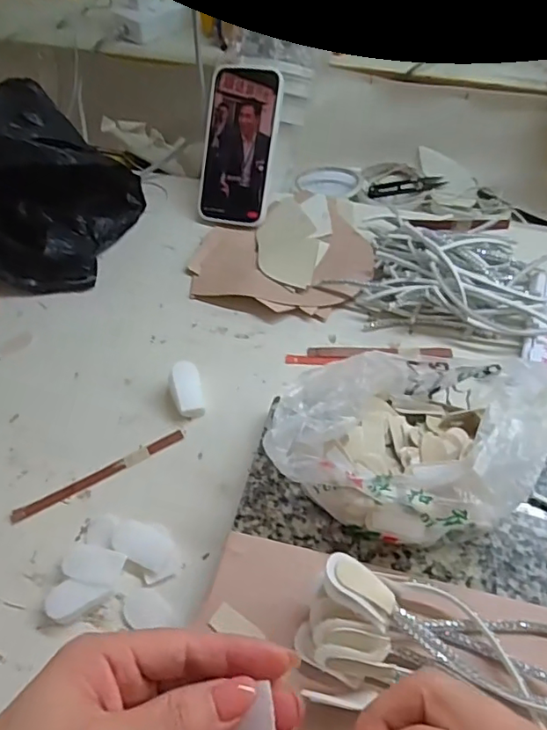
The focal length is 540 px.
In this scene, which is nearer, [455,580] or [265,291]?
[455,580]

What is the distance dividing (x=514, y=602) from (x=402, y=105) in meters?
0.585

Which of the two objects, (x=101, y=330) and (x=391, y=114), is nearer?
(x=101, y=330)

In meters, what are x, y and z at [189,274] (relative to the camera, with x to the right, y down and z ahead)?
(-0.089, -0.096, 0.578)

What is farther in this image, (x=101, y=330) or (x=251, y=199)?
(x=251, y=199)

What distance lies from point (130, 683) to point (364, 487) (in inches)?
7.08

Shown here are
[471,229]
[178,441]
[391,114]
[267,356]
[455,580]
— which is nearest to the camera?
[455,580]

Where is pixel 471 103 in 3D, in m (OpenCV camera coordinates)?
(0.239, -0.315, 0.655)

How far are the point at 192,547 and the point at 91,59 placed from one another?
0.706 meters

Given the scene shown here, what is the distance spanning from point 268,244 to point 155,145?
0.926ft

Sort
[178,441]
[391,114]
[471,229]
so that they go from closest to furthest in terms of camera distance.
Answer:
[178,441] < [471,229] < [391,114]

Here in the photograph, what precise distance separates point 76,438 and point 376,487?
25.6 centimetres

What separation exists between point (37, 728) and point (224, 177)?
21.57 inches

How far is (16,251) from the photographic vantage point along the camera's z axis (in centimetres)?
57.9

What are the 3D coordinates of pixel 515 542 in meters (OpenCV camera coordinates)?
(0.162, 0.119, 0.364)

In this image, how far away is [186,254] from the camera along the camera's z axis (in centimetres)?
59.9

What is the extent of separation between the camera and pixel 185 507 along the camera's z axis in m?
0.408

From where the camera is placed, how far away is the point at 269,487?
0.392 metres

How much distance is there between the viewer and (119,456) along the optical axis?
1.453ft

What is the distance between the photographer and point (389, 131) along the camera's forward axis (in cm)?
70.4

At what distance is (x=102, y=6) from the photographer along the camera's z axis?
80.4 cm

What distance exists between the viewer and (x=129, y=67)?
771 millimetres

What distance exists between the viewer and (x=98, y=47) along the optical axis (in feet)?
2.526
